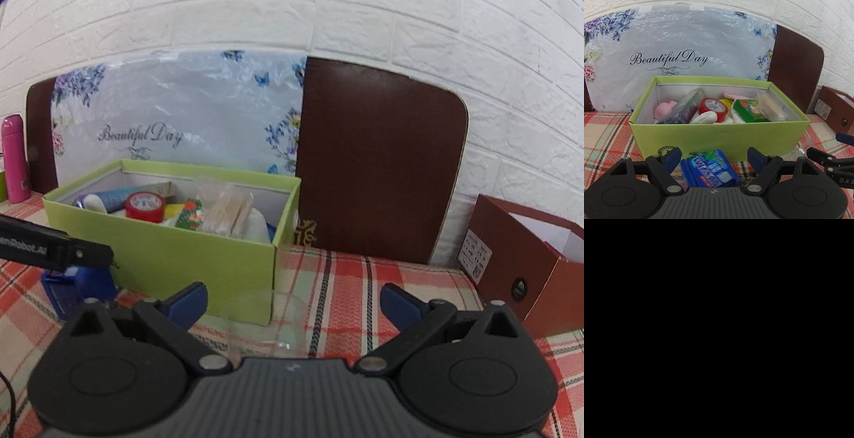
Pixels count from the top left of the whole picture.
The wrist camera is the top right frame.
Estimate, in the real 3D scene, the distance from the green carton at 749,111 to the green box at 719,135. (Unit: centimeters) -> Close to 8.4 centimeters.
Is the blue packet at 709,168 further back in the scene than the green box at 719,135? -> no
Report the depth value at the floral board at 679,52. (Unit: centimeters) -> Maybe 25.7 centimeters.
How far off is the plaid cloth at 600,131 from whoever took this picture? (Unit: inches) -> It's roughly 8.4 inches from the lens.
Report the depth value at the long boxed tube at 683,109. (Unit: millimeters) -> Depth: 180 millimeters.
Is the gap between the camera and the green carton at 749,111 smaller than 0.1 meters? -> no
